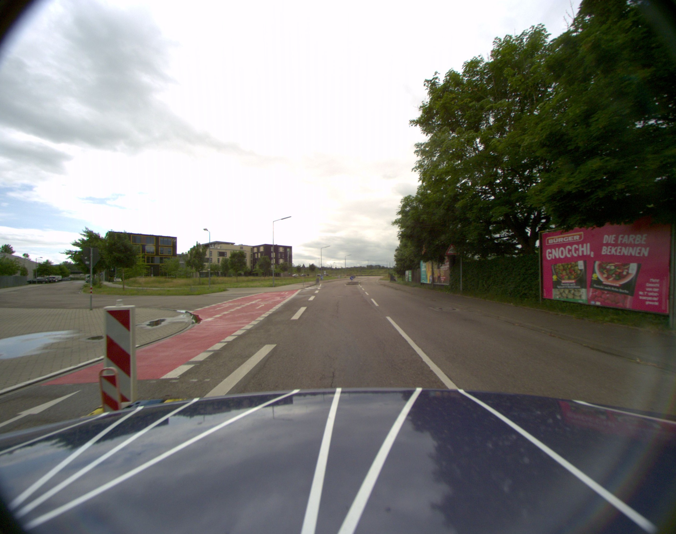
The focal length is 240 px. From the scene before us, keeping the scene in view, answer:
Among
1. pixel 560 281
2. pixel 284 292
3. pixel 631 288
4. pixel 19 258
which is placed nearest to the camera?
pixel 631 288

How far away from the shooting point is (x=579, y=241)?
26.1ft

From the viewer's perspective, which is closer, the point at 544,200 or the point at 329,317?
the point at 544,200

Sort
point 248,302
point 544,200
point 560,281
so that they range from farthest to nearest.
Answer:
1. point 248,302
2. point 560,281
3. point 544,200

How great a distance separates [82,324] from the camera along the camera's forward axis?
29.6 feet

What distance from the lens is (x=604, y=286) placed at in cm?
718

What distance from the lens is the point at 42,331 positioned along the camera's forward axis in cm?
802

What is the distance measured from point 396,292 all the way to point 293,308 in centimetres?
1261

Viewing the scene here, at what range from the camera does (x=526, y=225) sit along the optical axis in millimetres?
12924

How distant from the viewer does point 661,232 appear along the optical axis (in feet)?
19.5

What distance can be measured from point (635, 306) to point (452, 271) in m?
10.7

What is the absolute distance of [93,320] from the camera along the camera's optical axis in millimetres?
9962

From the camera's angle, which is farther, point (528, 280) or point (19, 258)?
point (19, 258)

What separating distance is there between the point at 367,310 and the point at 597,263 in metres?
7.81

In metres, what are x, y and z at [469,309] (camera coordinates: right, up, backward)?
(5.57, -1.71, -10.13)

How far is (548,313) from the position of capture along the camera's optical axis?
8.70 meters

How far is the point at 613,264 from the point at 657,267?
3.31 feet

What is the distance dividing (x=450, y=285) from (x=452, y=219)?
21.2 ft

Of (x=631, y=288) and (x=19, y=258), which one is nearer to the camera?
(x=631, y=288)

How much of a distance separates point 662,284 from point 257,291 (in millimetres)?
24807

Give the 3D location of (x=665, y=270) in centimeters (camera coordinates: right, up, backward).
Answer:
(801, -3, -582)

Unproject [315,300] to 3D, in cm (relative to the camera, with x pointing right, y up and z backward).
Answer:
(-151, -197, -1538)

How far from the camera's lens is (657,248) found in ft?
19.6
